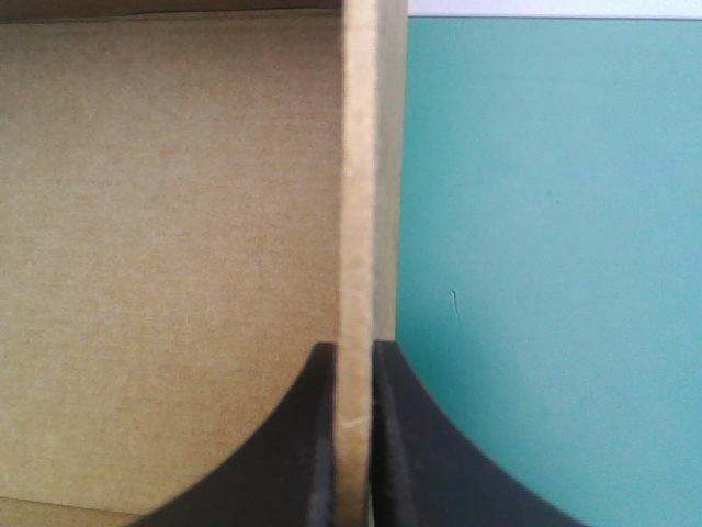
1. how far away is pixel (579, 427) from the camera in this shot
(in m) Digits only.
0.293
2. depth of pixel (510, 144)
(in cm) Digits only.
36.4
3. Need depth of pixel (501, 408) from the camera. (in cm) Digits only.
30.7
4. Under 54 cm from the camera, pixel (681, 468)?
Yes.
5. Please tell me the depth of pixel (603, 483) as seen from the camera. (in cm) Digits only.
28.1
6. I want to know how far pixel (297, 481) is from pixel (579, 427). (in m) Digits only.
0.269
